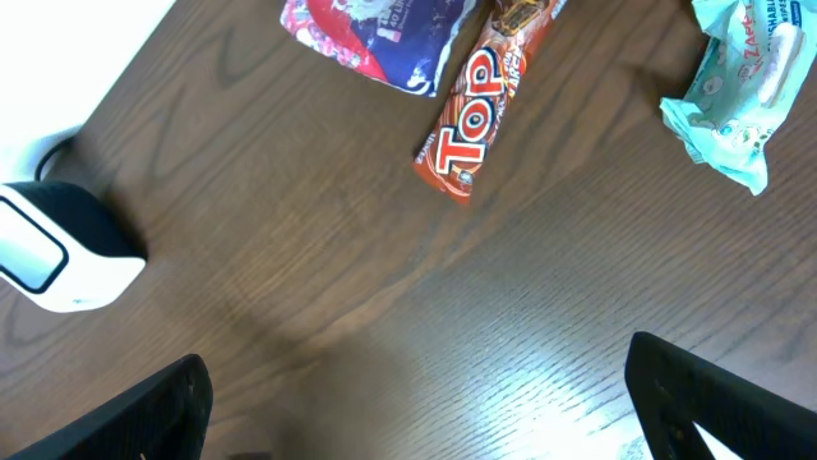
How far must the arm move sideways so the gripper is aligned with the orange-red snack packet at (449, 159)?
Something like 3.1 cm right.
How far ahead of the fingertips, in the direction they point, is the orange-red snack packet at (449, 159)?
About 21.8 cm.
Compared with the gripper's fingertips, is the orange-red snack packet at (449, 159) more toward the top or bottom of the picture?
The orange-red snack packet at (449, 159) is nearer the top of the picture than the gripper's fingertips.
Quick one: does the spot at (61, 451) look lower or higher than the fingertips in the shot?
The spot at (61, 451) is lower in the shot.
